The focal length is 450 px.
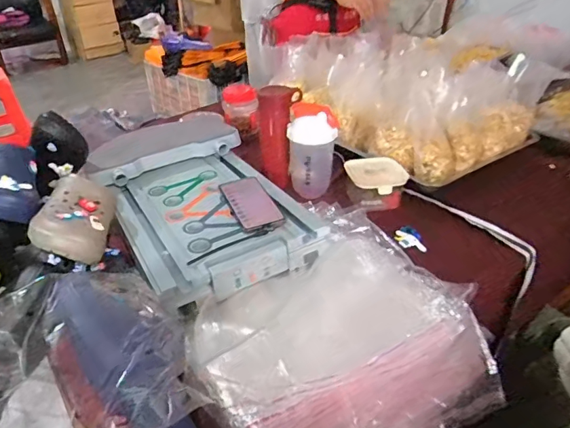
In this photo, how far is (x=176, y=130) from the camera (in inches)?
42.18

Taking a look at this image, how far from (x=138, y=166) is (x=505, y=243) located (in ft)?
2.353

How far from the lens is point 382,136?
3.391 ft

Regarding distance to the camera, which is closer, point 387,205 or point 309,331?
point 309,331

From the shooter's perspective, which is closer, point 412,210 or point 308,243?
point 308,243

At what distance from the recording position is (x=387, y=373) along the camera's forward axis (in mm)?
557

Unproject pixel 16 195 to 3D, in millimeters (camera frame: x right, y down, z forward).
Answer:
(-420, -29, 662)

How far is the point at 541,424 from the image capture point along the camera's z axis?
3.204 ft

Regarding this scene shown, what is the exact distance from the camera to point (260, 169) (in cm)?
102.3

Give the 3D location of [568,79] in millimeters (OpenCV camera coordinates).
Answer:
(1013, -493, 1725)

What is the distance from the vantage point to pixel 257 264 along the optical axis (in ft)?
2.375

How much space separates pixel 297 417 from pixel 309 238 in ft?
1.005

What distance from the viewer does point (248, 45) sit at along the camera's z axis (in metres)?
2.448

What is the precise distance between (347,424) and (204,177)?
0.556m

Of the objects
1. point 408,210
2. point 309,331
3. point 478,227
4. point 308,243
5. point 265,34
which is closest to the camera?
point 309,331

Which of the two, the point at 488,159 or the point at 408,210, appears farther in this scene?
the point at 488,159

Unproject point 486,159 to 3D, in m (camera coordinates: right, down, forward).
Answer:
(0.464, -0.132, 1.106)

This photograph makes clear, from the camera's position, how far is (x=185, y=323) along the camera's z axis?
0.666 m

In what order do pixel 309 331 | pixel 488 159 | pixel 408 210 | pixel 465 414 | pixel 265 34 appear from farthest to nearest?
pixel 265 34 > pixel 488 159 > pixel 408 210 > pixel 309 331 > pixel 465 414

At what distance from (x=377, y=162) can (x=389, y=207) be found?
0.095 m

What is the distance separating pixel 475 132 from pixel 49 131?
35.80 inches

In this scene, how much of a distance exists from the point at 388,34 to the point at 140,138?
34.95 inches

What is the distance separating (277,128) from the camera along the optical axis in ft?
3.073
